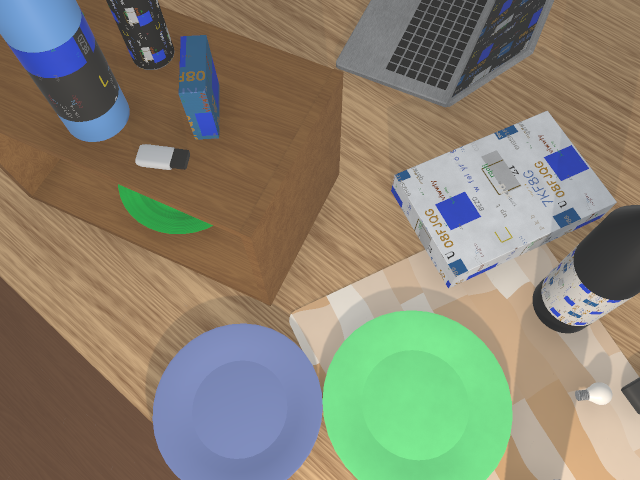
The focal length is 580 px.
Question: I'm trying to figure out if the point at x=611, y=459 or the plug at x=162, y=157 is closer to the camera. Which? Tell me briefly.
Answer: Looks like the plug at x=162, y=157.

Question: Distance from the box at x=500, y=197 to the point at x=458, y=409? Tell me briefly.
Answer: About 31.3 cm apart.

Question: Tell me the distance from the viewpoint to the point at x=348, y=427. Tell me briefly.
Answer: 77.4 cm.

Question: Compute the depth of the box at x=500, y=197 in camera coordinates. Tell me briefly.
Answer: The camera is 86.4 cm from the box at x=500, y=197.

Question: Could you figure out which of the point at x=191, y=454 and the point at x=370, y=262 is farther away? Tell me briefly.
Answer: I think the point at x=370, y=262.

